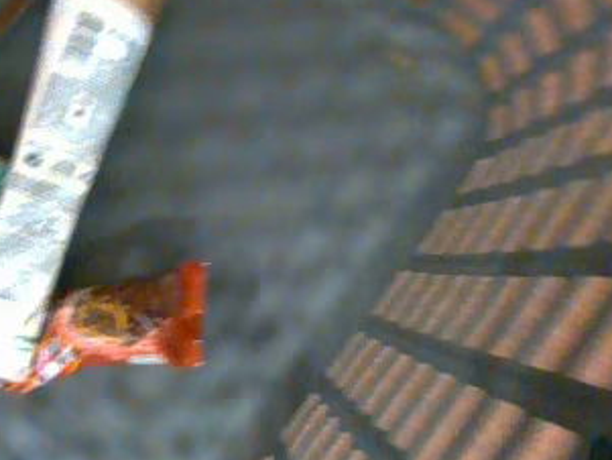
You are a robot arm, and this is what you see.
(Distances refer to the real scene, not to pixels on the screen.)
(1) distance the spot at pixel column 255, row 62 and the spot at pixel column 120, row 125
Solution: About 7.7 cm
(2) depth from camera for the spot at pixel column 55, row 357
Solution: About 30.5 cm
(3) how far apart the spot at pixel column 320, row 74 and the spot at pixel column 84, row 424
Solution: About 21.6 cm
